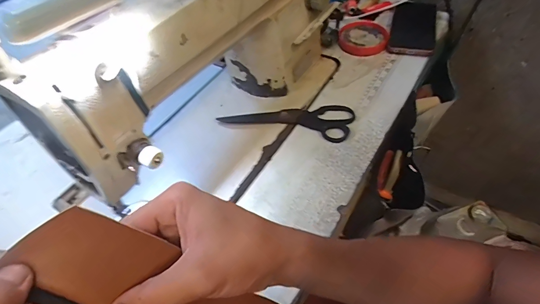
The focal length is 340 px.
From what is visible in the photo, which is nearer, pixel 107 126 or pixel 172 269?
pixel 172 269

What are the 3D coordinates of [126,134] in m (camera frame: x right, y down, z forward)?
(-0.127, -0.016, 0.300)

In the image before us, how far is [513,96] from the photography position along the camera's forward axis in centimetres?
79.3

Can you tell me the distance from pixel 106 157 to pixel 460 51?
71.3 cm

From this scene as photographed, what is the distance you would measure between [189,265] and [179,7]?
8.95 inches

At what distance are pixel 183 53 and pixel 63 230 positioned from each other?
0.189 metres

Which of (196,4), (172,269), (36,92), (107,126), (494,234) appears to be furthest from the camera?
(494,234)

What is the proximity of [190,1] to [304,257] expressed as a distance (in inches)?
9.73

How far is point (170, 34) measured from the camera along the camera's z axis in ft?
0.996

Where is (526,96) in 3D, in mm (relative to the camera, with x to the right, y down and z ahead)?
(594, -129, 783)

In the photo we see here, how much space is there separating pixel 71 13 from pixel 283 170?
28.6 cm

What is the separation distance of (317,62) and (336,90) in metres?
0.079

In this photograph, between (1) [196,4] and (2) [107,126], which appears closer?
(2) [107,126]

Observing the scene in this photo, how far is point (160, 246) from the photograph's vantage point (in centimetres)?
22.2

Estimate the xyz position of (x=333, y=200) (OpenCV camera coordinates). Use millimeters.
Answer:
(76, 59, 406)

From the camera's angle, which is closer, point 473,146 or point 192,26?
point 192,26

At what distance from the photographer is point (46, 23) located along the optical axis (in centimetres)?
21.9

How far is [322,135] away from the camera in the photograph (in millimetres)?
470

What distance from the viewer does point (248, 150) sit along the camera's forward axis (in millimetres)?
473

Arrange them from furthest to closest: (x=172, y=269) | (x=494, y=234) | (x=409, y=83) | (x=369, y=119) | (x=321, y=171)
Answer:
(x=494, y=234) > (x=409, y=83) > (x=369, y=119) > (x=321, y=171) > (x=172, y=269)

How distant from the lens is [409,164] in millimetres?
542

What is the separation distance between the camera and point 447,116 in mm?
912

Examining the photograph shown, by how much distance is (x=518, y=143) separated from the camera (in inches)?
35.69
